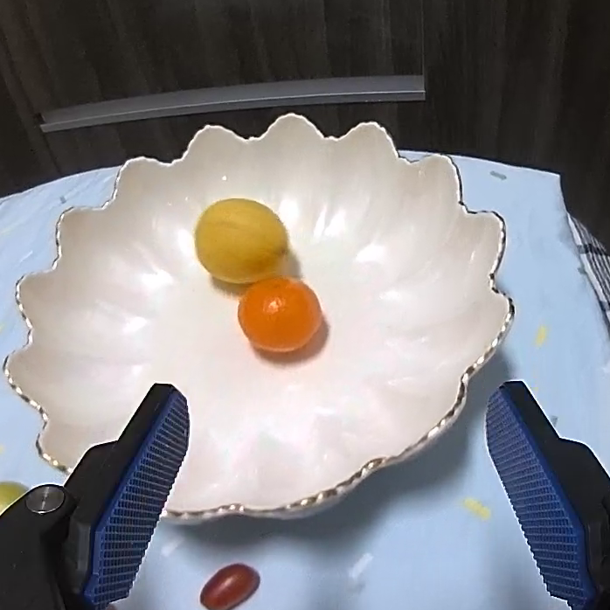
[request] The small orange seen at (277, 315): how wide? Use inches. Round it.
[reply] around 2 in
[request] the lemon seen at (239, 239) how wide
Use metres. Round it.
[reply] around 0.06 m
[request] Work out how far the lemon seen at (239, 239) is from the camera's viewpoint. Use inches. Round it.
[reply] around 13 in
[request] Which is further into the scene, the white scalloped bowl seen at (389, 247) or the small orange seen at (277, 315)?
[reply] the white scalloped bowl
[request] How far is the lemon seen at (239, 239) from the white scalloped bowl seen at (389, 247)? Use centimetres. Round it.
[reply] around 10 cm
